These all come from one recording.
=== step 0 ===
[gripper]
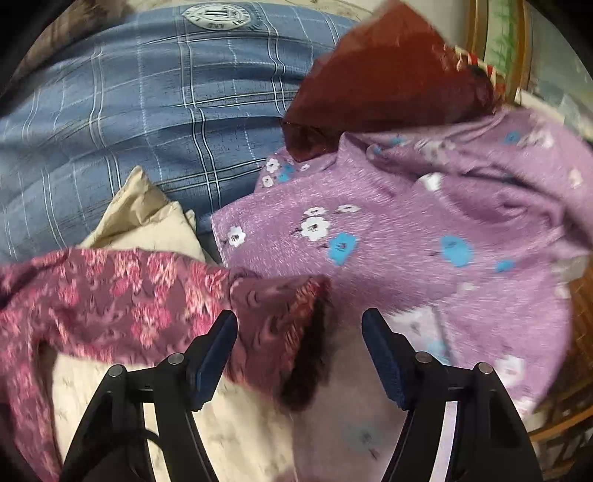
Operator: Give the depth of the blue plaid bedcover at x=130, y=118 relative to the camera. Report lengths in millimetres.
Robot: 207
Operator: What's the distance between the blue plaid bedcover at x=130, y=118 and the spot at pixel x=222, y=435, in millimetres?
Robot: 376
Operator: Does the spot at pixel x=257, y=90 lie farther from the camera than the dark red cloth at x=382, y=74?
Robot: Yes
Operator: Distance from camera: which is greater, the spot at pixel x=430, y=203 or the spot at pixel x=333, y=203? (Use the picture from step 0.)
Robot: spot at pixel x=333, y=203
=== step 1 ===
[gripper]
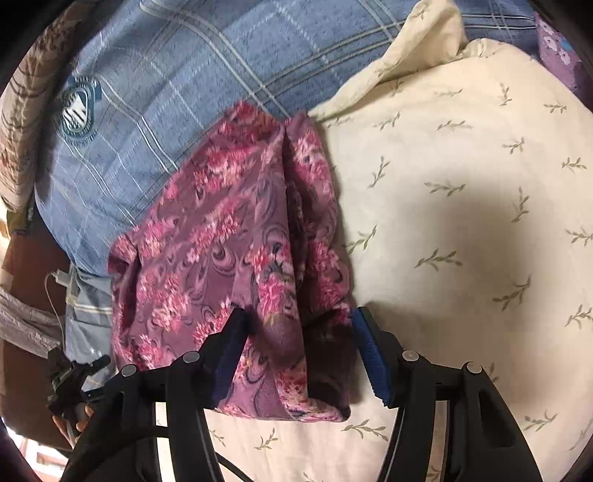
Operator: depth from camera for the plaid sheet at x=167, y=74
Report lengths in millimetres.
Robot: 185
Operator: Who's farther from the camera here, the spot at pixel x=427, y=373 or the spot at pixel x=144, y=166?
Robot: spot at pixel x=144, y=166
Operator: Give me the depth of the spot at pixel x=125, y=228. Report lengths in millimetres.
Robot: 348
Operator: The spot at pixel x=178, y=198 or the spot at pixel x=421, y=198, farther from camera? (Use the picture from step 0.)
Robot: spot at pixel x=178, y=198
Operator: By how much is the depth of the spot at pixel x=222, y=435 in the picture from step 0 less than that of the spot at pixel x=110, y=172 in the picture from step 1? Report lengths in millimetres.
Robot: 138
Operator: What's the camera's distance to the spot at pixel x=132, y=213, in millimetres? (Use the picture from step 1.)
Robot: 327
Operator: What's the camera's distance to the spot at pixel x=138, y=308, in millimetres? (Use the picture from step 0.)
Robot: 186
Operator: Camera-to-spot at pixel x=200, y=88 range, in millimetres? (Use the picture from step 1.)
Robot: 204
